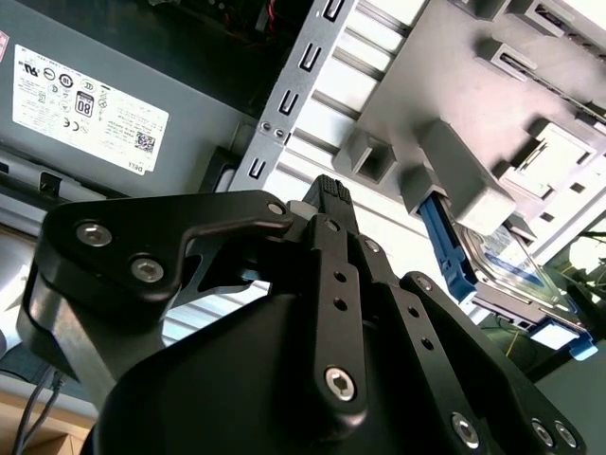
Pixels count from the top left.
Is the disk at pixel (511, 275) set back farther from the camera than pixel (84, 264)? yes
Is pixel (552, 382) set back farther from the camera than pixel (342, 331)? yes
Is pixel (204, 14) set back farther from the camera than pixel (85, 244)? yes
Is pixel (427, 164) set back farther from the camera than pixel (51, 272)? yes
